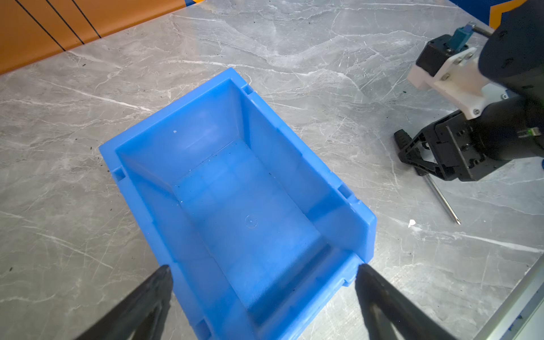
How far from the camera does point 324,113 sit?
0.332 metres

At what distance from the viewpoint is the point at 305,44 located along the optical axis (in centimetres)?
39.4

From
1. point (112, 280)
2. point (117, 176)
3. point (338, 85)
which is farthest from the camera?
point (338, 85)

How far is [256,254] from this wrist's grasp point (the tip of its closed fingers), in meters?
0.162

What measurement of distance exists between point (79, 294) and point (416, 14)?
0.767 m

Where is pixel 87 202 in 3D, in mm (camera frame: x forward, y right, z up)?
(270, -252, -47)

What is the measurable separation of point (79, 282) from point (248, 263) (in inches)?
8.18

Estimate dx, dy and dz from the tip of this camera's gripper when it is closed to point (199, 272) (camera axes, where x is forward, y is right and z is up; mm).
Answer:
(78, -59, -38)

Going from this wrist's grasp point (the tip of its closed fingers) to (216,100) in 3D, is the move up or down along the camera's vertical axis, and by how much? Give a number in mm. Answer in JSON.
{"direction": "up", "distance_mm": 122}

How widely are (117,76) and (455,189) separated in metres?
0.596

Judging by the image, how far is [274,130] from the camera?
0.637 feet

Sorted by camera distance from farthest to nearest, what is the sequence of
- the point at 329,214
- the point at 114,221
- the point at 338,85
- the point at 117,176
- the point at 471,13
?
the point at 471,13
the point at 338,85
the point at 114,221
the point at 329,214
the point at 117,176

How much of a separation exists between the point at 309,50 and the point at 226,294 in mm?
415

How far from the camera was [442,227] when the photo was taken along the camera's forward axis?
0.867 ft

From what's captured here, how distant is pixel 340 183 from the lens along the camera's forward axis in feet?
0.545

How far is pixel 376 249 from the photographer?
0.830ft

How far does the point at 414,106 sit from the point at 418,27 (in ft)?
0.704

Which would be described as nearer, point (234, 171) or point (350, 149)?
point (234, 171)

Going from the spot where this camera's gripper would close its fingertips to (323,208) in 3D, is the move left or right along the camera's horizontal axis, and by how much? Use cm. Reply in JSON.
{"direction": "right", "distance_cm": 6.2}

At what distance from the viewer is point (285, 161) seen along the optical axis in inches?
8.50

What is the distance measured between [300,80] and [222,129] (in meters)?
0.187

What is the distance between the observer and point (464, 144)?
206mm

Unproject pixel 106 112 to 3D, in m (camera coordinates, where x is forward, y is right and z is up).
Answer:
(0.326, -0.272, 0.087)

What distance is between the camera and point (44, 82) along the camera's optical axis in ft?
1.140

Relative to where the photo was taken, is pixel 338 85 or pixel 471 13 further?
pixel 471 13

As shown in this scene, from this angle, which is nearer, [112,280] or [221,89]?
[221,89]

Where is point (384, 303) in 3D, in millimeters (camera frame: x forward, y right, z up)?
(75, 47, -51)
